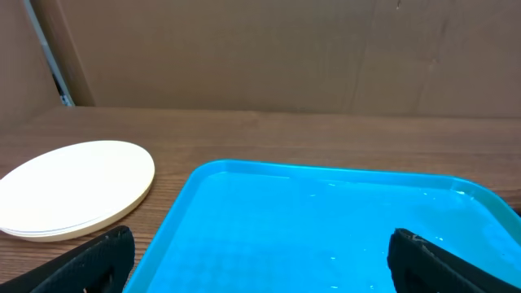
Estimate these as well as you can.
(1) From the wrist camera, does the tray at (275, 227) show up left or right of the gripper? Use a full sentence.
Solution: Relative to the end effector, the tray falls on the right.
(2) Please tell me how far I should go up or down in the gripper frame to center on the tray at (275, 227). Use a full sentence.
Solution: In the gripper's own frame, the vertical correction needed to align with the tray at (275, 227) is 15.0 centimeters down.
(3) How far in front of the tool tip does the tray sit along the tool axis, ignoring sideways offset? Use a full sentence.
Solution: Along the gripper's pointing direction, the tray lies ahead of the fingertips by 16.7 centimeters.
